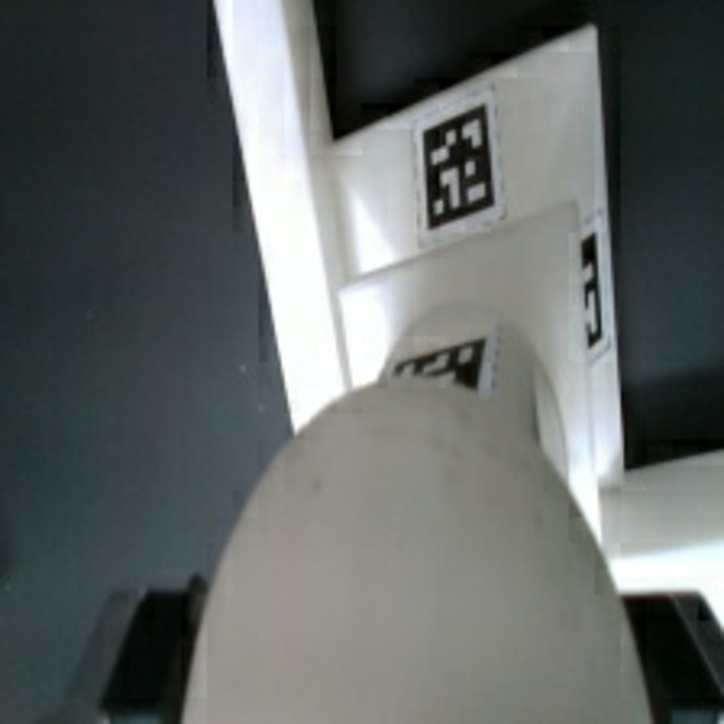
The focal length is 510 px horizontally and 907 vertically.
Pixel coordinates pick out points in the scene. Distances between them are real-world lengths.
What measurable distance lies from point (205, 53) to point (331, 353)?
0.080 meters

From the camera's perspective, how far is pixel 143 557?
0.242 m

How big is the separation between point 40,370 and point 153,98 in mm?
96

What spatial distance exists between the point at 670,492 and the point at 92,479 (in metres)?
0.238

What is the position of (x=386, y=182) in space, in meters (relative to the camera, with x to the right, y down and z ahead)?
(0.006, -0.032, 0.168)

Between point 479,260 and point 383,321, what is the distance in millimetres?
25

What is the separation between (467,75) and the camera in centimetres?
17.0

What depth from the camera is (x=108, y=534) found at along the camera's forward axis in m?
0.244

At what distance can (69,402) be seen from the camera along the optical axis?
0.761 feet

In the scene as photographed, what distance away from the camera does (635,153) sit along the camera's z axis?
0.164m

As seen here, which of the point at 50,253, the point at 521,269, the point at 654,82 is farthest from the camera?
the point at 50,253

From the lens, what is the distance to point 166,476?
23.0 cm

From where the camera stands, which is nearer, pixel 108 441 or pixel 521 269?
pixel 521 269

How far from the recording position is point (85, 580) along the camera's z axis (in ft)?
0.829

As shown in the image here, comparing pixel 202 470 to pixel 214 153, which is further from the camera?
pixel 202 470

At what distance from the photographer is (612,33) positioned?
159mm

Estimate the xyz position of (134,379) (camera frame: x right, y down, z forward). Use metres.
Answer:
(-0.101, 0.006, 0.222)

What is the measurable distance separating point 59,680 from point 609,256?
0.288 meters

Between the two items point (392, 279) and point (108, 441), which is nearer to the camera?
point (392, 279)

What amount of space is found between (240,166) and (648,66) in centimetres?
13.9

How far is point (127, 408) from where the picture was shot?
0.742 feet

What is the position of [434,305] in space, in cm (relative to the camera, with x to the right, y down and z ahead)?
(1.6, -0.7, 12.1)

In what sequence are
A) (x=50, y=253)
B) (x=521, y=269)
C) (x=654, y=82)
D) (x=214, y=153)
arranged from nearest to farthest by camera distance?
(x=521, y=269)
(x=654, y=82)
(x=214, y=153)
(x=50, y=253)
